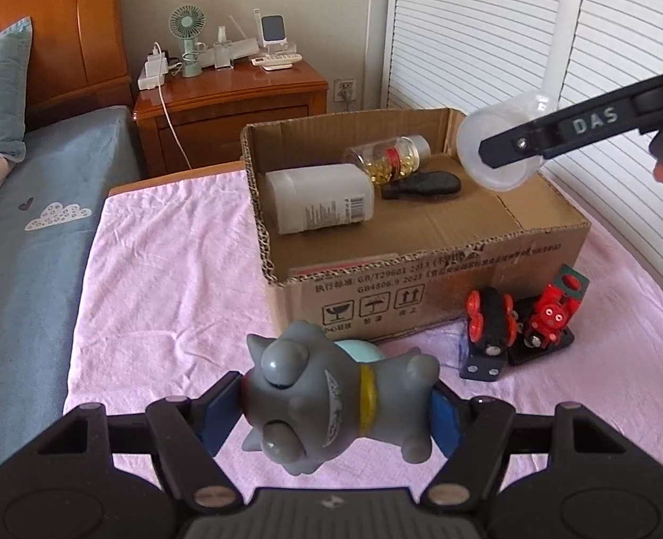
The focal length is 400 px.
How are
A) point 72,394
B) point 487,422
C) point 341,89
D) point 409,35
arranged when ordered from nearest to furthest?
point 487,422, point 72,394, point 409,35, point 341,89

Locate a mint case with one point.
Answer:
[363, 350]

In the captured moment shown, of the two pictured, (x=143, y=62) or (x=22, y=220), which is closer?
(x=22, y=220)

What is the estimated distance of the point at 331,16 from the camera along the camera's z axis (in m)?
1.130

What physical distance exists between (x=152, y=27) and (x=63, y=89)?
1.082ft

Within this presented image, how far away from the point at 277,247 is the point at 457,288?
15.0 cm

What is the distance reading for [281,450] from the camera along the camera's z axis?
12.3 centimetres

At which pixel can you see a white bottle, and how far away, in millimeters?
[320,199], 317 millimeters

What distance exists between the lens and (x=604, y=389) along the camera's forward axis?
0.805ft

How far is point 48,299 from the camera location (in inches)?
16.21

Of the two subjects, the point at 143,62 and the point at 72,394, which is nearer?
the point at 72,394

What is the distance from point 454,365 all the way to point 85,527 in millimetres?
260

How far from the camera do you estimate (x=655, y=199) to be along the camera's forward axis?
0.454 m

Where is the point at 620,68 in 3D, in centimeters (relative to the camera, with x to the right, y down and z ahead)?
(45.6, -32.5, 44.5)

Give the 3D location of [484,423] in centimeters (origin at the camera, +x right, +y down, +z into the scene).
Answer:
(3.7, 3.7, 8.5)

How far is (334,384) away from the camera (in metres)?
0.124

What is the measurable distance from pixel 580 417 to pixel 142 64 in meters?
1.285

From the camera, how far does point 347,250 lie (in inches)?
12.78

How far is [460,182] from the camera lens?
39.1cm

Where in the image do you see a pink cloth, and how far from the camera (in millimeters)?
[166, 268], 334 millimeters

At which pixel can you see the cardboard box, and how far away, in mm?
[443,268], 244 mm
